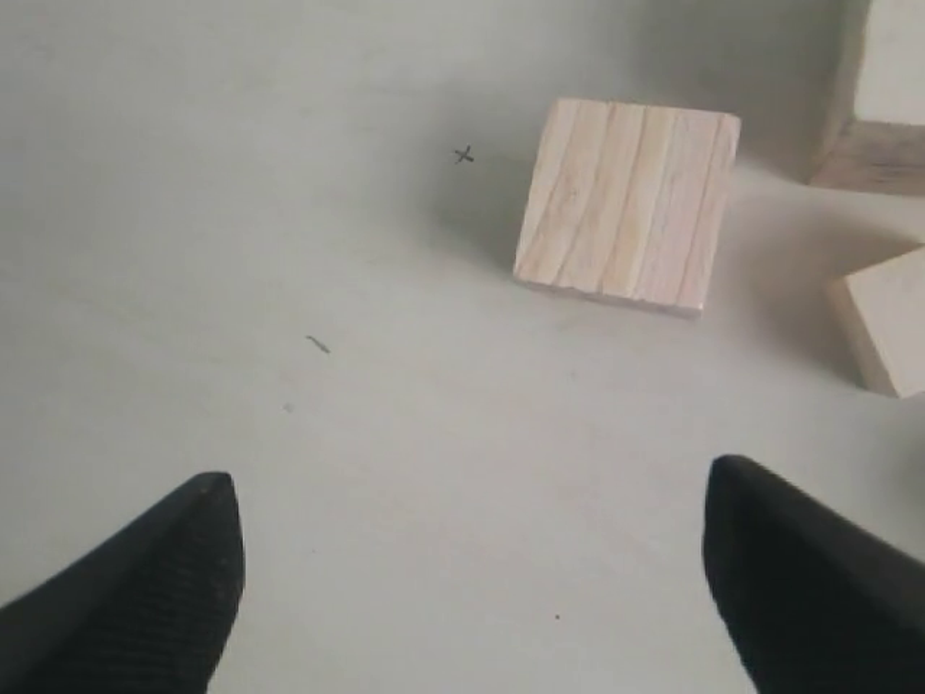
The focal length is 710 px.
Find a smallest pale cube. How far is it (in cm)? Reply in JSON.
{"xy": [630, 180], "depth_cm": 22.4}
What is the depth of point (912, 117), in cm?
18.5
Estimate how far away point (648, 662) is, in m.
0.271
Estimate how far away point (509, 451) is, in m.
0.292
